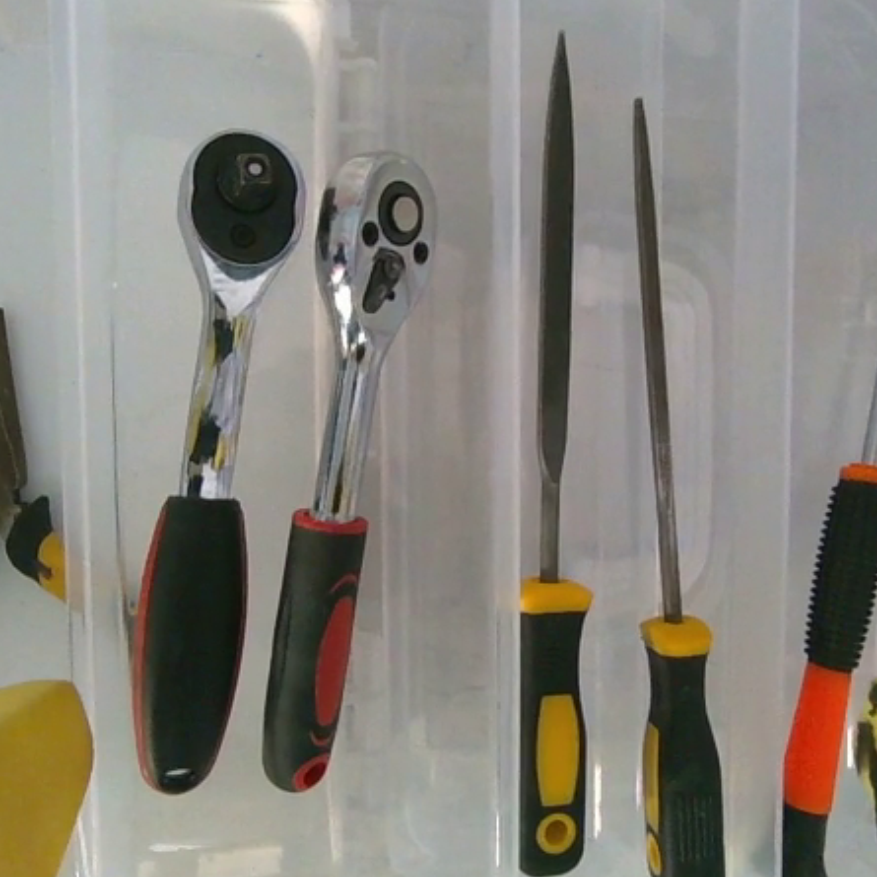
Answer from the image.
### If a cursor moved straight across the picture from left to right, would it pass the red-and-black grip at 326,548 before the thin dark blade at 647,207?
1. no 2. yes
2

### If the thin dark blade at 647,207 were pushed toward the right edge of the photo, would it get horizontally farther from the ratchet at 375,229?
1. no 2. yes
2

